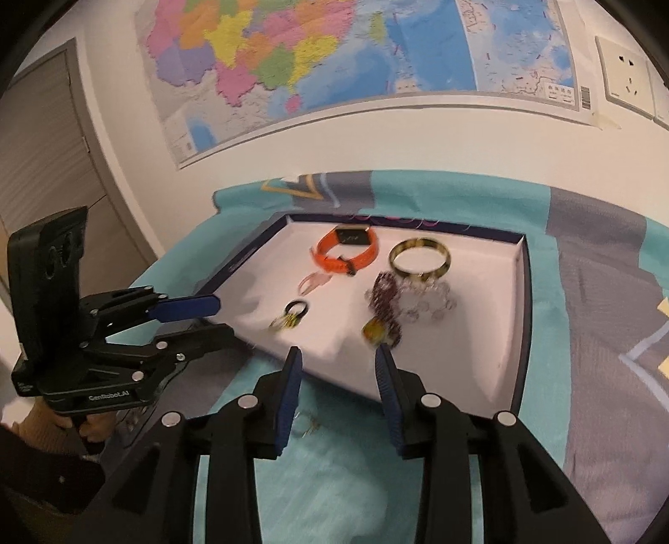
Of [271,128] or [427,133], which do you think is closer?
[427,133]

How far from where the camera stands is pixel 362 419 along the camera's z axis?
0.145m

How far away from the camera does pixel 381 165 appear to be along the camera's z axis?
14.14 inches

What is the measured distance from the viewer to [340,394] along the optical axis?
0.163 m

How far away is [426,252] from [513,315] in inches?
4.43

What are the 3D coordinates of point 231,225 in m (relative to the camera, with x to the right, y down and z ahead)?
(-0.202, -0.092, 0.475)

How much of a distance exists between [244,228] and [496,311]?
40.5 centimetres

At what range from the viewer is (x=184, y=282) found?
1.142 feet

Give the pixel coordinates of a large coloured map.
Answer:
(327, 61)

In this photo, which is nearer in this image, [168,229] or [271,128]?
[271,128]

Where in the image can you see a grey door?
(44, 158)

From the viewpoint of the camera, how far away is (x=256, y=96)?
37.5 centimetres

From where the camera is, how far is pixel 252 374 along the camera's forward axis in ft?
0.637

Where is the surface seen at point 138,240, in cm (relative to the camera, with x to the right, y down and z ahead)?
(-108.1, -19.3, 112.4)

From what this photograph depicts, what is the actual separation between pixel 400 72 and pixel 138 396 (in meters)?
0.401

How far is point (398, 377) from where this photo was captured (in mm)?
89

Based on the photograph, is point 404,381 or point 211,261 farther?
point 211,261

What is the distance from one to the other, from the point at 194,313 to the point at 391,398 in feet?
0.546

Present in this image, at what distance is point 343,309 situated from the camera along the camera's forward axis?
22.4 centimetres
